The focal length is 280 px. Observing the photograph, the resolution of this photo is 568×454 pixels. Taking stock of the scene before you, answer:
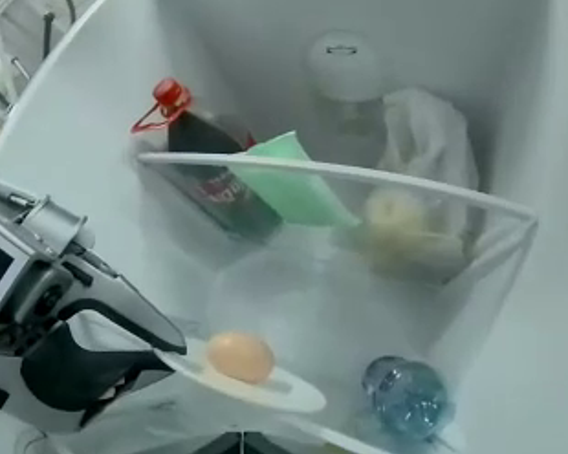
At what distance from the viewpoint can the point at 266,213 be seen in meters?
0.464

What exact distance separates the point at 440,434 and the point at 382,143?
15.93 inches

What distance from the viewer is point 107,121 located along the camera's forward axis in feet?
0.909

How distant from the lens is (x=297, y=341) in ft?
1.466

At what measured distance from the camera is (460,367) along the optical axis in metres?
0.229

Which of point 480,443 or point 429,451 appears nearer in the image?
point 480,443

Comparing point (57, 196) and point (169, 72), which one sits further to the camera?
point (169, 72)

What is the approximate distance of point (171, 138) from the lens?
32.5 cm

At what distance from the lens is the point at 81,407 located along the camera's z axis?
0.307 ft

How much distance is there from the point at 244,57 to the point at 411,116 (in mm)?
240

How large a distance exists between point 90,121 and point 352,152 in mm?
385

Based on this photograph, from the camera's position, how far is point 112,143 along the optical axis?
0.288m

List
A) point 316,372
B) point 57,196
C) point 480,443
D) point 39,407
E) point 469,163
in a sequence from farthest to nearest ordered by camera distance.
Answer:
point 316,372
point 469,163
point 57,196
point 480,443
point 39,407

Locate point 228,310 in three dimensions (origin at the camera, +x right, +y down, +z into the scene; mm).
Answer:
(-105, 156, 501)

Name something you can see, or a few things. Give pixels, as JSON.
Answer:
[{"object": "plate", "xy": [297, 396]}]

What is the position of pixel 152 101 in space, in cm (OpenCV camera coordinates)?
(-15.8, -16.7, 33.1)

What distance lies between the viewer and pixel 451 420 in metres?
0.191

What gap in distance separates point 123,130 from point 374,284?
42.8 centimetres
